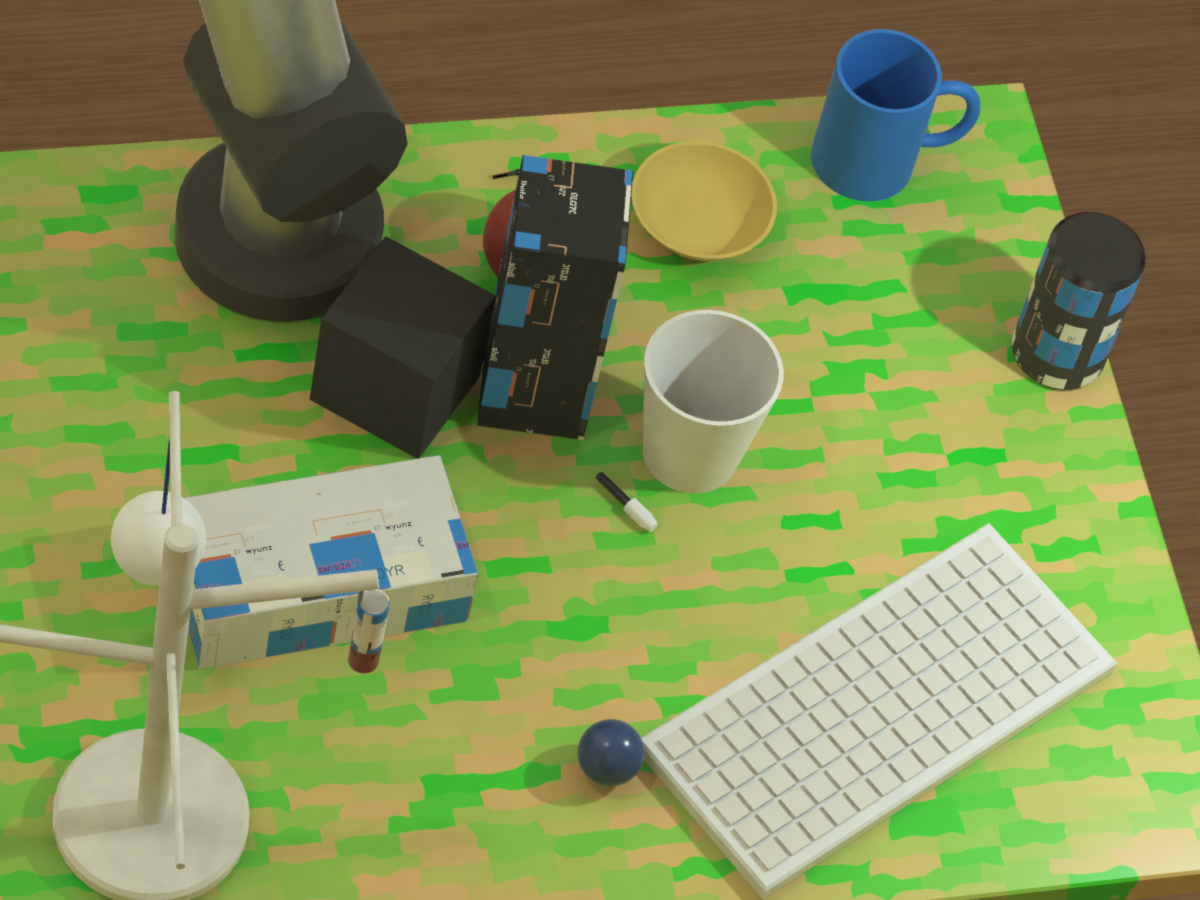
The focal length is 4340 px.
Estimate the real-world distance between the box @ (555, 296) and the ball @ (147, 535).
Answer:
roughly 1.1 ft
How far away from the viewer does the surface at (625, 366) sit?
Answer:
roughly 9.6 ft
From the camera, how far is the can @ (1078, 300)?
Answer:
roughly 9.4 ft
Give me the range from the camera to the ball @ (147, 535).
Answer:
roughly 8.4 ft
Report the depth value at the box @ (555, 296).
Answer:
roughly 9.0 ft
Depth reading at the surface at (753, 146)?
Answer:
roughly 10.0 ft
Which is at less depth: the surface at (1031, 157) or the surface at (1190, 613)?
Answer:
the surface at (1031, 157)
